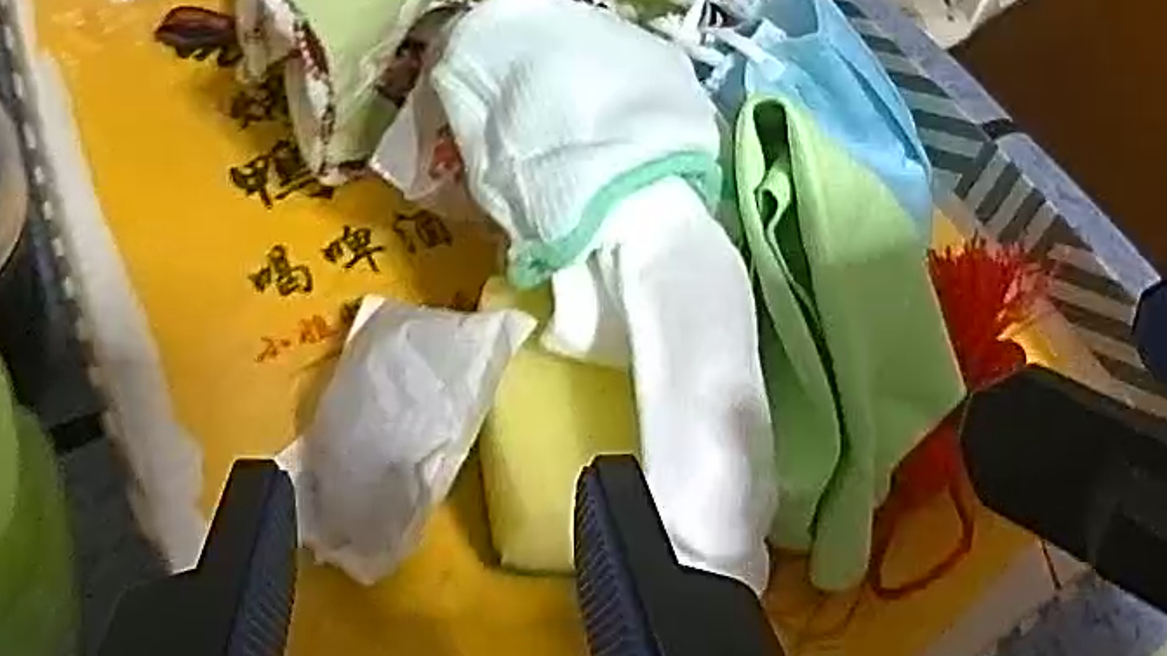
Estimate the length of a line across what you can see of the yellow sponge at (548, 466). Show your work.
Real span: about 4.1 cm
Edge pixels: (510, 567), (588, 364)
Span in pixels = sqrt((588 - 510)^2 + (567 - 364)^2) = 217 px
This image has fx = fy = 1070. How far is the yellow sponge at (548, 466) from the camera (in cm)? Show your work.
Distance from the camera = focal length * real span / span in pixels = 1070 * 4.1 / 217 = 20.2 cm
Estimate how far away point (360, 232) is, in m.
0.258
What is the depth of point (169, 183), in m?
0.266
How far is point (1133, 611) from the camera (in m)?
0.202
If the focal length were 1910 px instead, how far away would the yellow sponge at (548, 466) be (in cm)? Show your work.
Distance from the camera = focal length * real span / span in pixels = 1910 * 4.1 / 217 = 36.1 cm
